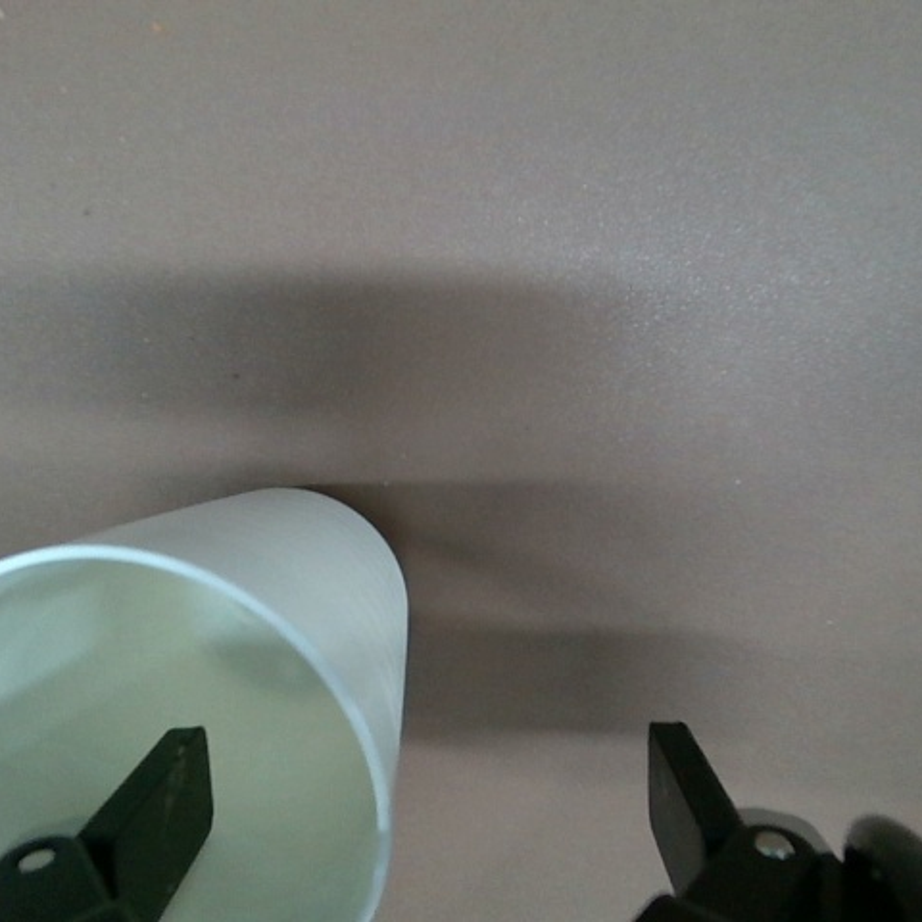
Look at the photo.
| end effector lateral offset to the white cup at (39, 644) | left 67 mm |
